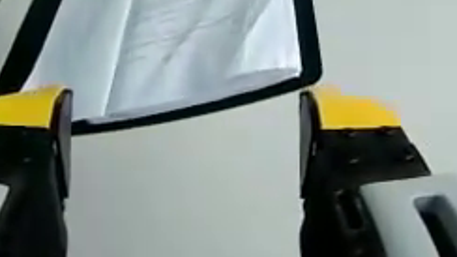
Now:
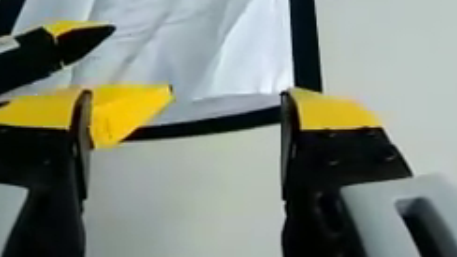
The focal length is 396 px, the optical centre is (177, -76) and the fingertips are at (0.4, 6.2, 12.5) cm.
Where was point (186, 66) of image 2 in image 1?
[217, 57]
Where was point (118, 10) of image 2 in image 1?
[153, 22]
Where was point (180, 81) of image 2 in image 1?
[213, 68]
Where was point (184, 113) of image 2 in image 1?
[217, 91]
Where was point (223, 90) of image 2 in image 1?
[250, 69]
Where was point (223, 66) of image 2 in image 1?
[248, 52]
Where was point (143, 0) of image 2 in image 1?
[173, 13]
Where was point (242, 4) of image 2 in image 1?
[260, 9]
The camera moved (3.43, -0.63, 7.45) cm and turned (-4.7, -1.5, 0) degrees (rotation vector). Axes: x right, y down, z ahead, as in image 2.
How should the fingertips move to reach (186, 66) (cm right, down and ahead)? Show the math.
In image 1: (217, 57)
Lens distortion: small
Corrected for the turn = (217, 57) rotated by (4.7, 1.5, 0) degrees = (226, 22)
Disparity in y = 22 - 66 = -44 px
Pixels from centre = 22 - (-76) = 98 px
Depth = (focal length × move down - pixels from centre × move ahead) / disparity = (396 × (-0.63) - 98 × 7.45) / (-44) = (-249.48 - 730.1) / (-44) = -979.58 / (-44) = 22.3 cm
Right of the camera ≈ 0.5 cm
Down from the camera ≈ 8.4 cm
From the fingertips = (right, down, depth) - fingertips = (0.5, 8.4, 22.3) - (0.4, 6.2, 12.5) = (0.1, 2.2, 9.8) cm
Would closing now pinch that exact spot? no
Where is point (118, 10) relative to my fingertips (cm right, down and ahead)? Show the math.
In image 1: (153, 22)
Lens distortion: small
Corrected for the turn = (153, 22) rotated by (4.7, 1.5, 0) degrees = (164, -12)
Disparity in x = 164 - 118 = 46 px
Pixels from centre = 164 - 177 = -13 px
Depth = (focal length × move right - pixels from centre × move ahead) / disparity = (396 × 3.43 - (-13) × 7.45) / 46 = (1358.28 - (-96.85)) / 46 = 1455.13 / 46 = 31.6 cm
Right of the camera ≈ -4.8 cm
Down from the camera ≈ 7.1 cm
From the fingertips = (right, down, depth) - fingertips = (-4.8, 7.1, 31.6) - (0.4, 6.2, 12.5) = (-5.2, 0.9, 19.1) cm
Would closing now pinch that exact spot? no
